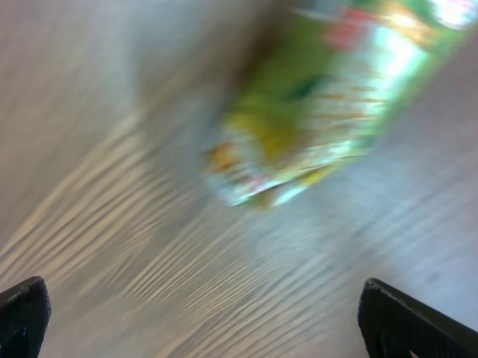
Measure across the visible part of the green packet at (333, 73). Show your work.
Real size: about 6.8 cm
Endpoints: (283, 29), (386, 121)
Size in pixels = sqrt((386 - 283)^2 + (121 - 29)^2) = 138 px
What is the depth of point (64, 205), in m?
0.22
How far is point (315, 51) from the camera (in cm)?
13.5
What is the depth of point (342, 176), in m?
0.20
